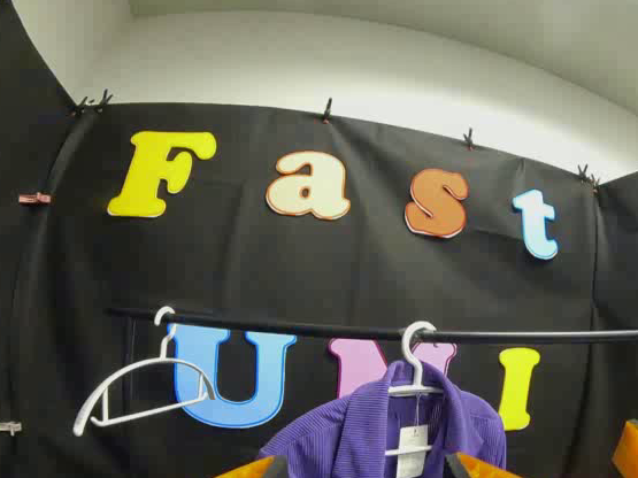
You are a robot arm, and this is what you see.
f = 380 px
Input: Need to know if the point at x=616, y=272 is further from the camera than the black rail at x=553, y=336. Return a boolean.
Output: true
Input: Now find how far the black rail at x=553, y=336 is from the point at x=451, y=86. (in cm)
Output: 167.6 cm
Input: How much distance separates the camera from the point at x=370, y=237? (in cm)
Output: 101.2 cm
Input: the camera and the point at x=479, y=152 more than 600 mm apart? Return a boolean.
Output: true
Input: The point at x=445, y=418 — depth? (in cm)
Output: 40.5 cm
